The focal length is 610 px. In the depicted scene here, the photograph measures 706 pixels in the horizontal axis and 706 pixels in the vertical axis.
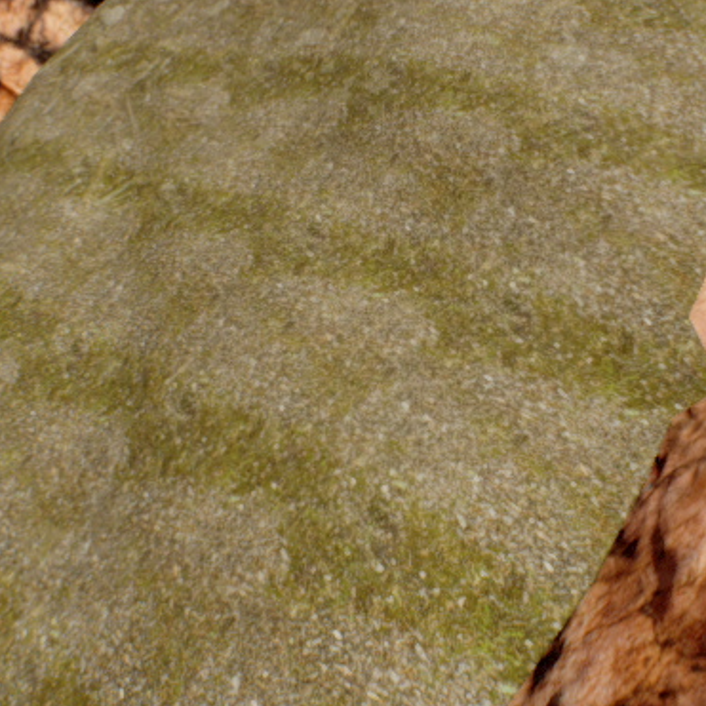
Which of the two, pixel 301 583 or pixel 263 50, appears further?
pixel 263 50

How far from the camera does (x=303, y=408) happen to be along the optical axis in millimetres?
7295

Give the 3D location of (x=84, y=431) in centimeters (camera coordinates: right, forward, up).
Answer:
(-366, 913, -103)

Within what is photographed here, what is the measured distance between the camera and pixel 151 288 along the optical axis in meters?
10.0

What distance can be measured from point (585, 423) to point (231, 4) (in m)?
12.1

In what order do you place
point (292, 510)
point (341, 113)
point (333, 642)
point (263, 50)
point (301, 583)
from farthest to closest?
point (263, 50) > point (341, 113) > point (292, 510) > point (301, 583) > point (333, 642)

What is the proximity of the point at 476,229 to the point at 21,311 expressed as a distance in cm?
794

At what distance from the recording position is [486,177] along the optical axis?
8.18 meters

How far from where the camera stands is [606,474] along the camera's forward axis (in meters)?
6.19

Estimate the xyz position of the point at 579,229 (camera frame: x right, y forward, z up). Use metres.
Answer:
(2.92, 7.41, 1.60)

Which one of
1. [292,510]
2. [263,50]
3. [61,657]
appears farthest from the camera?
[263,50]

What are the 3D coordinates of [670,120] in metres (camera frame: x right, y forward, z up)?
(4.46, 7.80, 3.26)

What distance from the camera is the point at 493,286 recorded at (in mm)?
7618

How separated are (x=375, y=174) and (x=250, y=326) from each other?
9.79 ft

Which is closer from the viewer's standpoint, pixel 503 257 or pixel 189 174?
pixel 503 257

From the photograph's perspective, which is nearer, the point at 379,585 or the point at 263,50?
the point at 379,585

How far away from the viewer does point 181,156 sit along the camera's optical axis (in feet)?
37.8

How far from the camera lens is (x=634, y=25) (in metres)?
8.76

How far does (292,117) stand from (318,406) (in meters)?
5.99

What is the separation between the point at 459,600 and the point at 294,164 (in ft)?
23.5

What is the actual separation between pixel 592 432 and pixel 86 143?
11.8 m

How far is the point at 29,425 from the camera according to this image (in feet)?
31.7

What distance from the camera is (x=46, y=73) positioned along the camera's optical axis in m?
15.9
